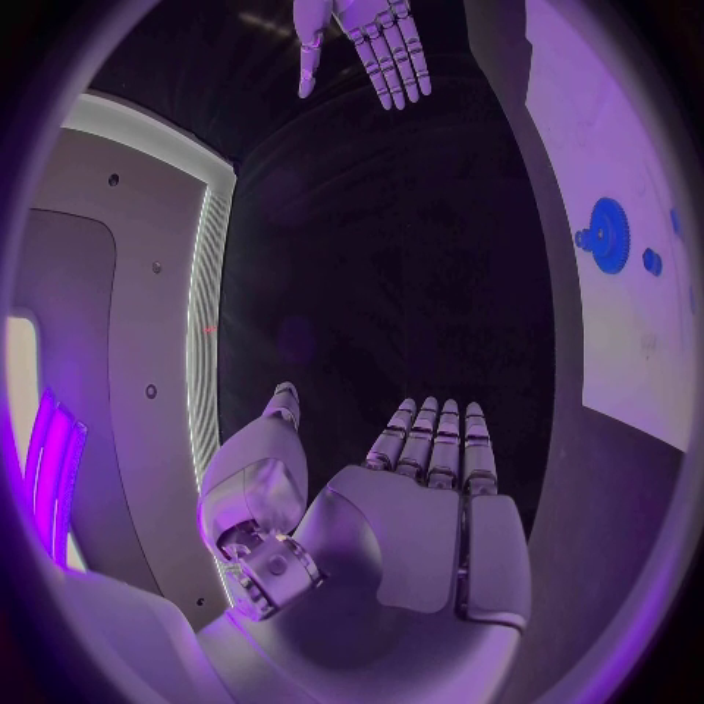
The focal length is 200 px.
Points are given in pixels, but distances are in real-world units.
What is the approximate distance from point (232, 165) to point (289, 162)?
3.085 ft

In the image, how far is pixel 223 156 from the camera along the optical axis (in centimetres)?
126.8

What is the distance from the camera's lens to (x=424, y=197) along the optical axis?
622 millimetres

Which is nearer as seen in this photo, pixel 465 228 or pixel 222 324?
pixel 465 228

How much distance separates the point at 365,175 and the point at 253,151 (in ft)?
4.632

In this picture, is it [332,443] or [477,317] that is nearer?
[477,317]

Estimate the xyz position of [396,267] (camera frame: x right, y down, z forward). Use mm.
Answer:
(146, -244, 671)

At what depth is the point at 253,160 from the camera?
1.290 m

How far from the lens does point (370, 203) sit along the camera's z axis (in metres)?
0.729

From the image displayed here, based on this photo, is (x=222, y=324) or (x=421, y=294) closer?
(x=421, y=294)

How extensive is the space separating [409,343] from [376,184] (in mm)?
555

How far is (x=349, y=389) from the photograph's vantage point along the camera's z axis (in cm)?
74.8

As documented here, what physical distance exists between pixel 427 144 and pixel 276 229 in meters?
0.863

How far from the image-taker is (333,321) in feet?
2.600

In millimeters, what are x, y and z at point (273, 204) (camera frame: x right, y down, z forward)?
(-511, -749, 1055)

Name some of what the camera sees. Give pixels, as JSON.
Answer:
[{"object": "gear", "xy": [603, 233]}]

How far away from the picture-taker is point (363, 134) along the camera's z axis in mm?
753

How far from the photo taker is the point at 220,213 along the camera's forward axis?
1085 mm
